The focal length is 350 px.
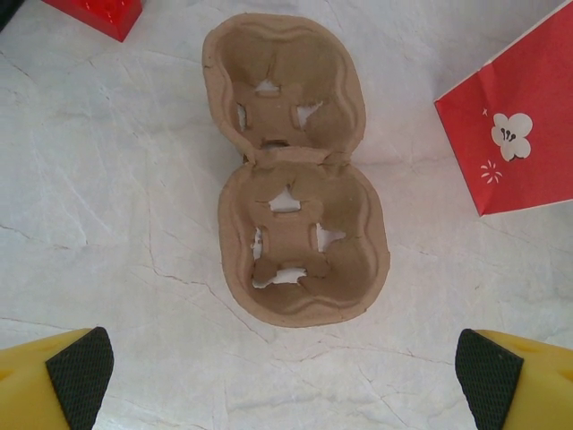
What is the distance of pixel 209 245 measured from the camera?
24.7 cm

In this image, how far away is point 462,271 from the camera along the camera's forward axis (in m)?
0.290

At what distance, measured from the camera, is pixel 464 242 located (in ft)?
0.965

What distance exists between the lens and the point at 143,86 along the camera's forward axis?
25.2 cm

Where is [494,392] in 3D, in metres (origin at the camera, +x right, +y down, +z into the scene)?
(0.048, 0.040, 0.079)

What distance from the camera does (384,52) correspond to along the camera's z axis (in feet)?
0.992

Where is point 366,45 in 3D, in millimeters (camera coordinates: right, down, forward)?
(73, -146, 299)

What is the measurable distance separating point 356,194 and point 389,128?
0.302ft

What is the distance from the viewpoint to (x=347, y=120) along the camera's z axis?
9.29 inches

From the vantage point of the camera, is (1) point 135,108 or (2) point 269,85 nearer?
(1) point 135,108

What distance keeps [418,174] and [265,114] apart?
0.136 meters

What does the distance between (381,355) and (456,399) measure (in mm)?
73

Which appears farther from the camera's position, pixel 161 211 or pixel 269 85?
pixel 269 85

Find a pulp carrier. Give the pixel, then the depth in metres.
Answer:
[291,193], 0.256 metres

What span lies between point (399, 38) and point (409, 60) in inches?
0.83

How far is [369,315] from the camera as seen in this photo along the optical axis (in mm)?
267

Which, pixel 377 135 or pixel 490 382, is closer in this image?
pixel 490 382

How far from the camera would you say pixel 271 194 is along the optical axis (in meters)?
0.254
